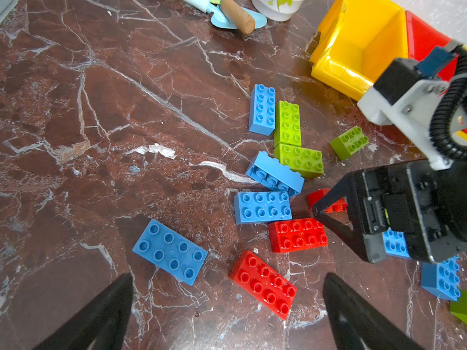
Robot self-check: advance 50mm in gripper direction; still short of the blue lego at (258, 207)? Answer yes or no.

yes

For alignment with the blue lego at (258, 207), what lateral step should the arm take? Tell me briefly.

That's 38mm right.

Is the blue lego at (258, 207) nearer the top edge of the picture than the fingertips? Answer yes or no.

Yes.

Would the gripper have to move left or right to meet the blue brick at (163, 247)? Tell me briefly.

Left, I think.

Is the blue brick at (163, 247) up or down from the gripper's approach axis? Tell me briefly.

Move the gripper down.

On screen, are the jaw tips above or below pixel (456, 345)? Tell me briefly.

In the picture, the jaw tips are above pixel (456, 345).

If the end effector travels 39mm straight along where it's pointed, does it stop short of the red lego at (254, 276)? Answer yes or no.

yes

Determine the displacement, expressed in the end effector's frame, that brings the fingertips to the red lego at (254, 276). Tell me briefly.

It's 30mm right, 90mm down and 75mm forward.

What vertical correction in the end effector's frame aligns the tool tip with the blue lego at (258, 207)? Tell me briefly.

It's 45mm down in the gripper's frame.

